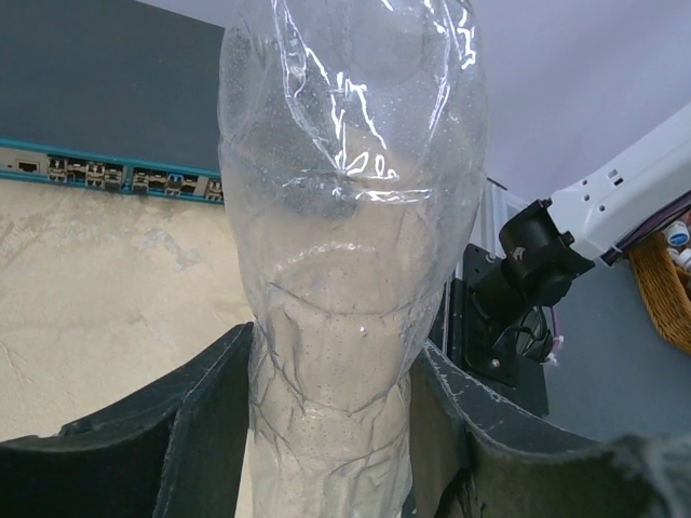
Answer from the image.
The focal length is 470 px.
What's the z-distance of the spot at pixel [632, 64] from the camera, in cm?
Somewhere near 61.4 centimeters.

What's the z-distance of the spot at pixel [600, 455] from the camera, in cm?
Somewhere near 3.6 centimeters.

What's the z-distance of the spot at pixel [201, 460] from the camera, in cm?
Somewhere near 8.8 centimeters.

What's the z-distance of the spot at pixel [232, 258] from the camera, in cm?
Somewhere near 45.4 centimeters.

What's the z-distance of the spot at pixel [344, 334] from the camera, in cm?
Somewhere near 10.9 centimeters.

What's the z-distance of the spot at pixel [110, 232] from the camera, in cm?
Somewhere near 41.2 centimeters.

